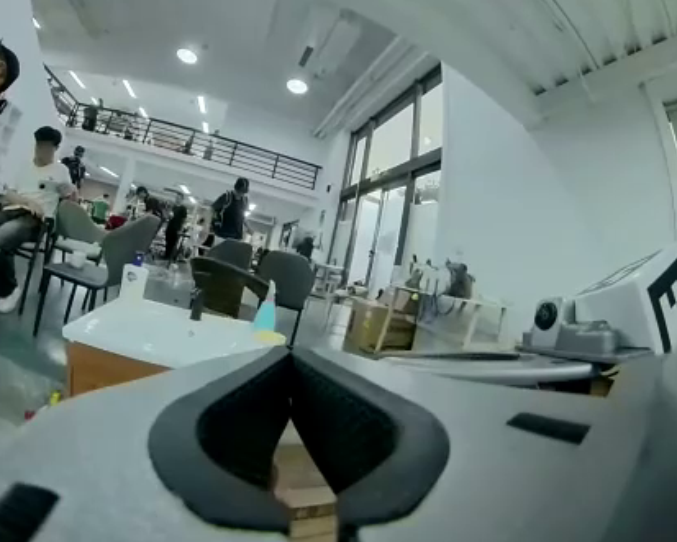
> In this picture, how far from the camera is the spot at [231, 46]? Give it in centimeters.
About 355.1 centimeters.
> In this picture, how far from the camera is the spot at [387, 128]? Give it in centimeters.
About 472.8 centimeters.
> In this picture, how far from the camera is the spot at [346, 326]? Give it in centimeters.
About 320.8 centimeters.
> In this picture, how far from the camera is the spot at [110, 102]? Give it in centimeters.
About 368.5 centimeters.
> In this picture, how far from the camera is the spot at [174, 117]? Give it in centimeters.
About 459.0 centimeters.
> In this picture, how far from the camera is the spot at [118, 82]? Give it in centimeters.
About 354.1 centimeters.
